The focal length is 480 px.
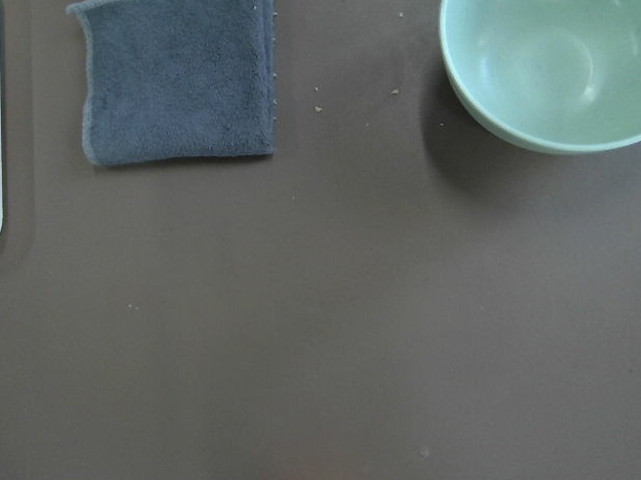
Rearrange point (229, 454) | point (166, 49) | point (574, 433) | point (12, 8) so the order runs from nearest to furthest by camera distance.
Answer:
point (574, 433)
point (229, 454)
point (166, 49)
point (12, 8)

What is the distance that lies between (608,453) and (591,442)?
1.1cm

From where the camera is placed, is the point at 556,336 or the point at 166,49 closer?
the point at 556,336

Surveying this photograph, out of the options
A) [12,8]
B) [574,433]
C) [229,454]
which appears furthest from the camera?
[12,8]

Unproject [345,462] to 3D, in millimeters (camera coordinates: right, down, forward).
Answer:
(15, 132, 282)

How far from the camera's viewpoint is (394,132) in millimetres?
296

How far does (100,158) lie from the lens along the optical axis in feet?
1.01

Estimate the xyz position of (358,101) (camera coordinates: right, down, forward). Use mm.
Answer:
(24, -88, 301)

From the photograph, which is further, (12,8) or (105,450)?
(12,8)

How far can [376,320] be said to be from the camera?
28.8cm

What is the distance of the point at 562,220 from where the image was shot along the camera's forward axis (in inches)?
10.98

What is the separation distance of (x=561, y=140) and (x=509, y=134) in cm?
4.0

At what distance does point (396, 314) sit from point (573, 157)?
14.1 cm

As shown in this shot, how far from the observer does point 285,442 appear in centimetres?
28.8

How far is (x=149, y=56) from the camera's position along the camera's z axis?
1.027 feet

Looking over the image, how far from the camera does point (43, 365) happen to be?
1.023 feet

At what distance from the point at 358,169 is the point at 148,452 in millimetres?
220

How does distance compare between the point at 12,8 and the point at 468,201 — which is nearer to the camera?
the point at 468,201

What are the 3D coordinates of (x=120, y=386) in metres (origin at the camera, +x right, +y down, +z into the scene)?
(-0.127, 0.094, 0.304)

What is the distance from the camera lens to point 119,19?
1.040 ft

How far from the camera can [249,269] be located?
300 mm

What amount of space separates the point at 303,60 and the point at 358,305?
16.2 centimetres
